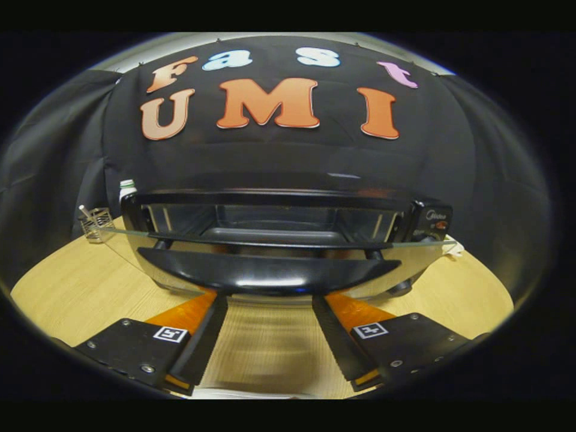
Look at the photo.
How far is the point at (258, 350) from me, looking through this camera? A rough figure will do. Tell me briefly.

Approximately 7in.

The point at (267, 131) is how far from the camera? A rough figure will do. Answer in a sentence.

It's 23in away.

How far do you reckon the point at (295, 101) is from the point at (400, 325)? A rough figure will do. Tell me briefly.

Somewhere around 27in.

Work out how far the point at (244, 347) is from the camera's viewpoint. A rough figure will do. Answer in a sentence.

It's roughly 7in from the lens.

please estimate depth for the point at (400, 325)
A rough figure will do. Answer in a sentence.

It's roughly 3in from the lens.

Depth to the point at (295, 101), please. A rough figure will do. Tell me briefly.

Looks like 22in.

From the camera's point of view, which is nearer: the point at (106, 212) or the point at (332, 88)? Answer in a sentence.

The point at (106, 212) is closer to the camera.

